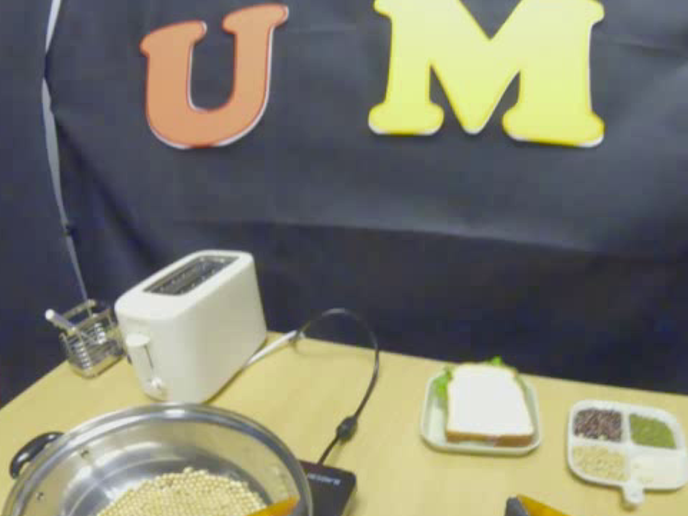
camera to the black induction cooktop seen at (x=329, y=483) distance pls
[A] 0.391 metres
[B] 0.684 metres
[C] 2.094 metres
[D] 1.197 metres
A
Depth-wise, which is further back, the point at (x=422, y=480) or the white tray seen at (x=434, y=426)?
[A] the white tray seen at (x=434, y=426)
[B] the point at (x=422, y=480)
A
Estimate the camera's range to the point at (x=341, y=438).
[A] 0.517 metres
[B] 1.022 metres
A
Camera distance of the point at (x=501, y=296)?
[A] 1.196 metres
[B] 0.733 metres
B
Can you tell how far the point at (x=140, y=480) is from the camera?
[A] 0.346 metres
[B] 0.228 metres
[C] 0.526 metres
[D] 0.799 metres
A
